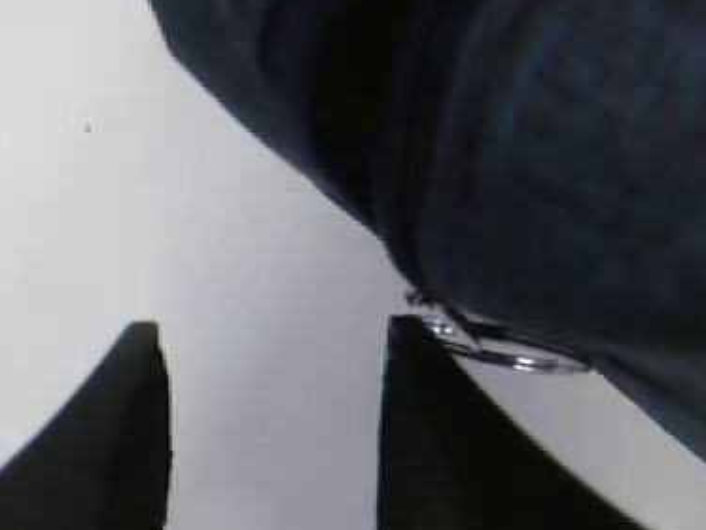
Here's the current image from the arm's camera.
Straight-line distance, the spot at 91,512 to the spot at 349,277? I need it in meters. Use a full sentence.
=> From the spot at 91,512 to the spot at 349,277 it is 0.169 metres.
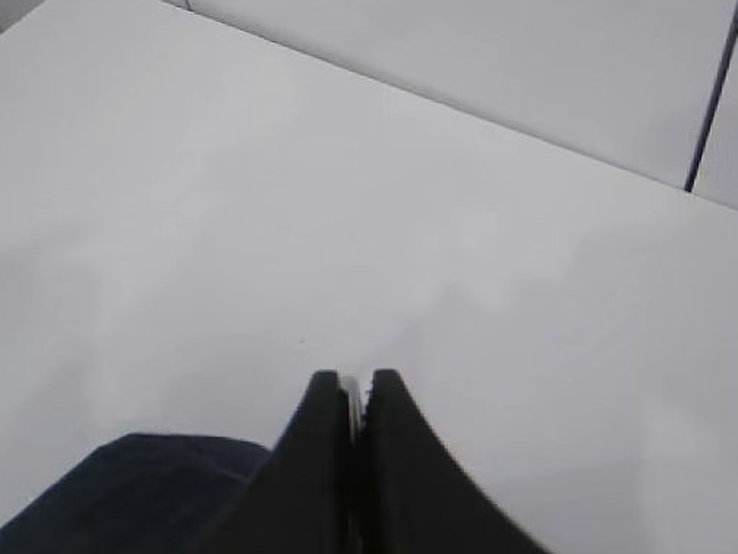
Straight-line distance, the spot at 169,157 to the spot at 252,416? I need it in meters. Use a full sentence.
=> From the spot at 169,157 to the spot at 252,416 it is 0.197 metres.
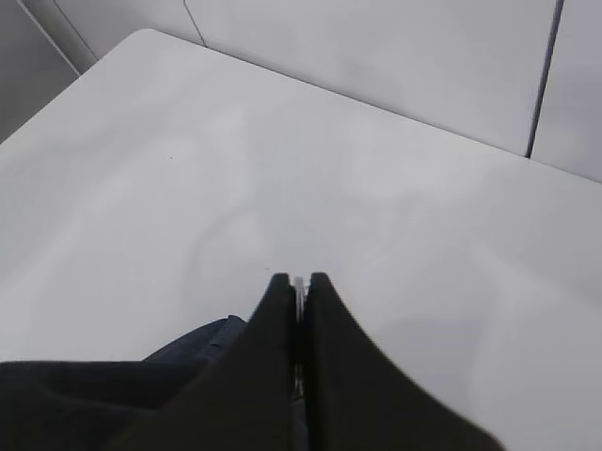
Straight-line distance, the spot at 17,347 to the spot at 77,207? I need it in meters. Use a full sentence.
=> From the spot at 17,347 to the spot at 77,207 it is 0.138 metres.
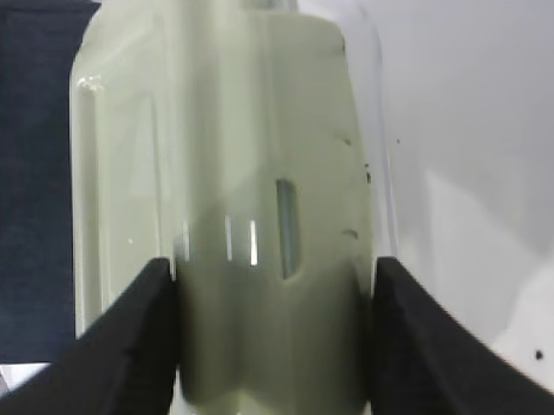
Straight-line distance, the spot at 259,285 to the spot at 330,331? I need it in meters. Use a full sentence.
=> From the spot at 259,285 to the spot at 330,331 it is 0.015 metres.
